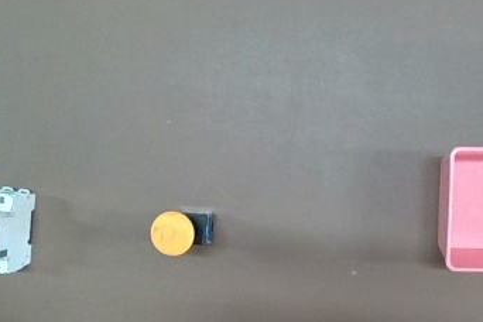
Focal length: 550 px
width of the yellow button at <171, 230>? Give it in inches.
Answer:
1.5
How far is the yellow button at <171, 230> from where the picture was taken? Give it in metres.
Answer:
0.470
